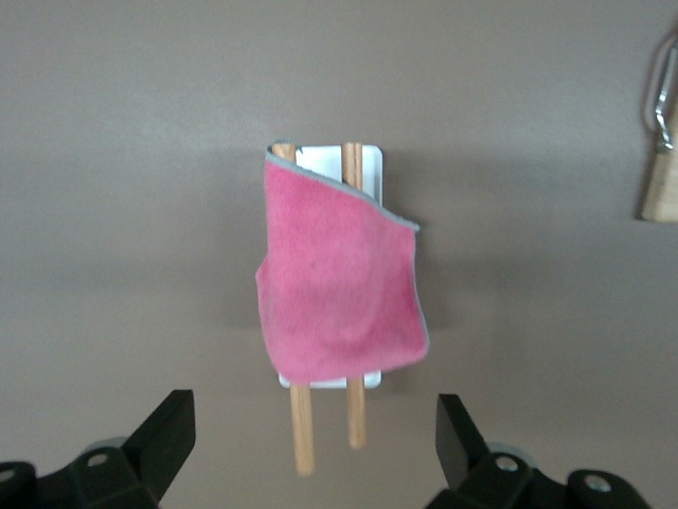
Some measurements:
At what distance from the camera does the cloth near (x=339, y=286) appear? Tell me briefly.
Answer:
Roughly 11.1 inches.
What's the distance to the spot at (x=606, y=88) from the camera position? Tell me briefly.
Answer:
Roughly 14.2 inches.
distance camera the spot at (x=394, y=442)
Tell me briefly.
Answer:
Maybe 17.7 inches.
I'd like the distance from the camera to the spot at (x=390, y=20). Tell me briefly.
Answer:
Close to 13.8 inches.
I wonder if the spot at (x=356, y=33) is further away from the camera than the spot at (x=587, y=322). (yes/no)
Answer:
no
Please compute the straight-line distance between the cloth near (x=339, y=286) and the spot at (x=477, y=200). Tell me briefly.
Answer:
Close to 7.1 inches.
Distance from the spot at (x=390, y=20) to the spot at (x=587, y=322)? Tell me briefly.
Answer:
Approximately 13.6 inches.
